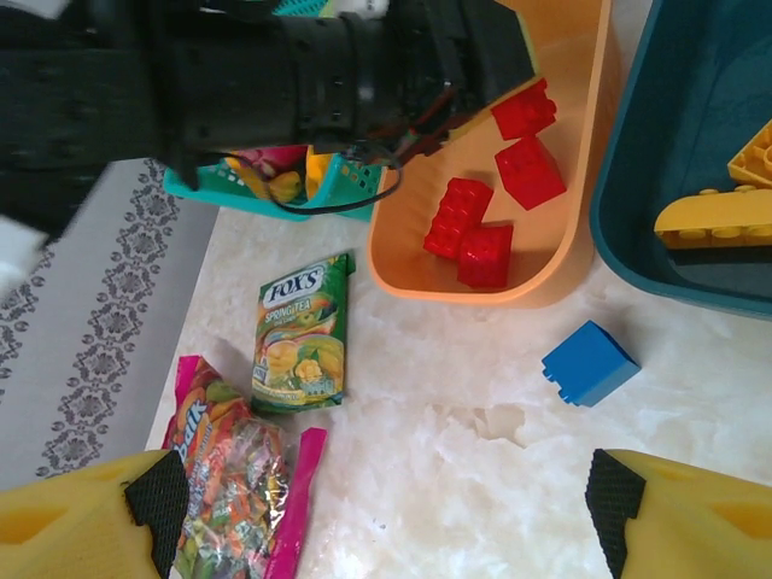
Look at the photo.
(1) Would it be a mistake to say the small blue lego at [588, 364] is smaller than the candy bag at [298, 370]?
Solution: No.
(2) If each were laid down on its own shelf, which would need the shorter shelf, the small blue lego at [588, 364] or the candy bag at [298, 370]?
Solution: The small blue lego.
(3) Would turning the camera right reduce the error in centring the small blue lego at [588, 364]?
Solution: Yes.
